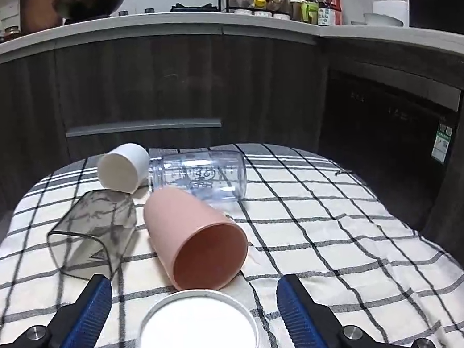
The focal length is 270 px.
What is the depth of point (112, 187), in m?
0.397
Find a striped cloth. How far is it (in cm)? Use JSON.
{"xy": [309, 219], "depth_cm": 34.6}
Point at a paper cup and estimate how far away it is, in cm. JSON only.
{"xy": [198, 340], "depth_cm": 10.5}
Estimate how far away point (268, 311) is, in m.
0.222
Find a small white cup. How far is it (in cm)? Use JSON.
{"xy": [124, 167], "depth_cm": 37.5}
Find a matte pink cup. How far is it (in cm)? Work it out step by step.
Pixel: (200, 247)
Endpoints: (144, 217), (237, 273)
Span in the image = √((237 - 144)² + (273 - 217)²) = 109 px
Actual span ≈ 10.8 cm
Depth = focal length × actual span / span in the image = 270 × 10.8 / 109 = 26.8 cm
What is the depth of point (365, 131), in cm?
71.4
